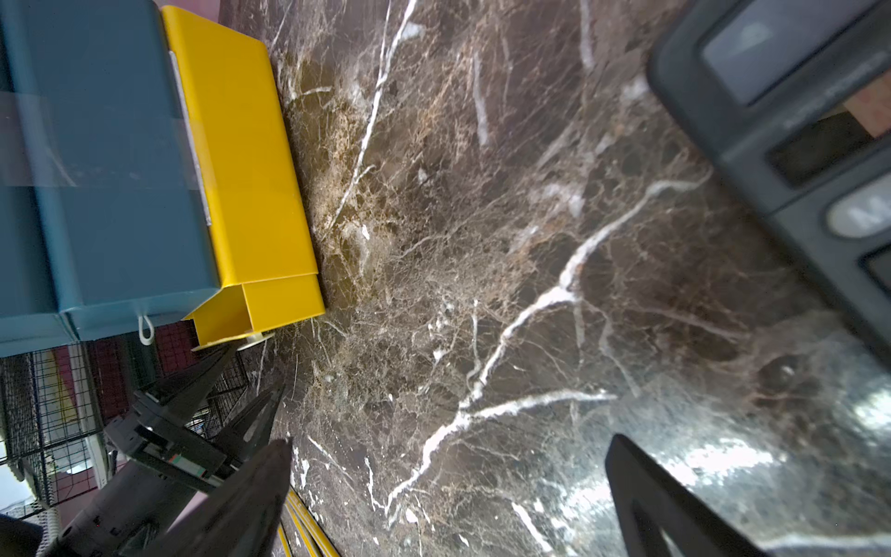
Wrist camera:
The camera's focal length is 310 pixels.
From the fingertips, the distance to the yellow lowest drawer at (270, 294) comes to 20.9 cm.
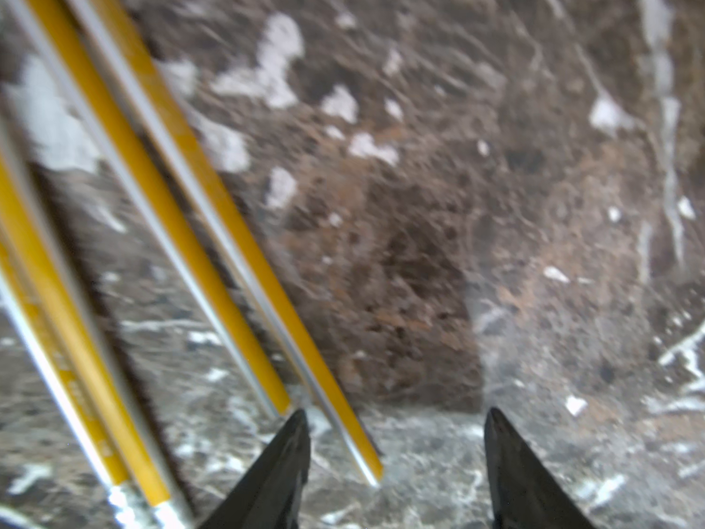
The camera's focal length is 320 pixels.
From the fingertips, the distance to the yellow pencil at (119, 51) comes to 10.6 cm.
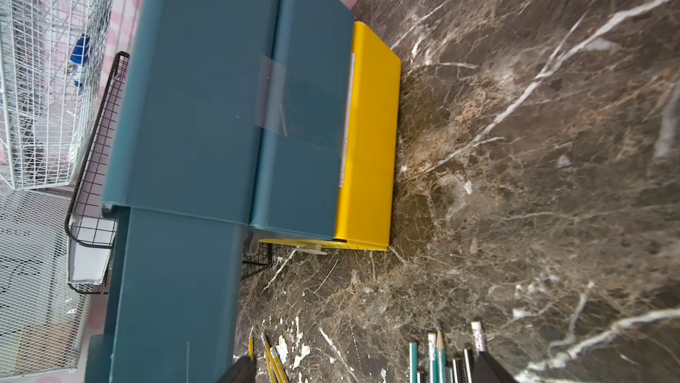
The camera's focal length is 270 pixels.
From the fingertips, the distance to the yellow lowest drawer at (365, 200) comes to 17.2 cm.
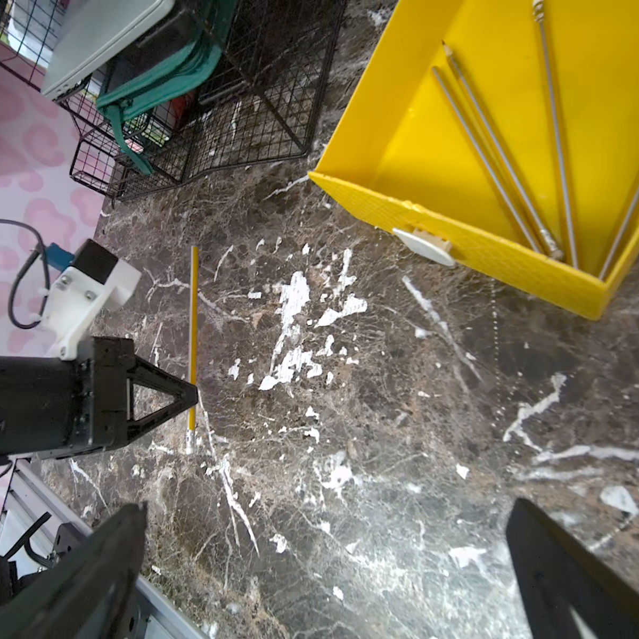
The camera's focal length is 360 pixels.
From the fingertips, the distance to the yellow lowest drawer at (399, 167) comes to 25.8 cm.
